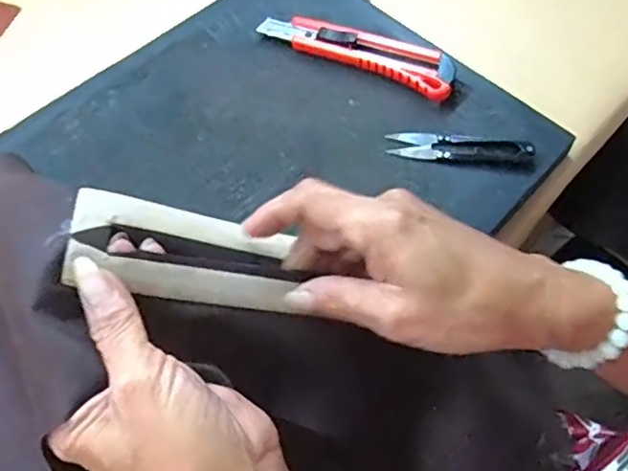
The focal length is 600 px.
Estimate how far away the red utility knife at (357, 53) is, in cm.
45.9
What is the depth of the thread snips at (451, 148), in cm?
41.6
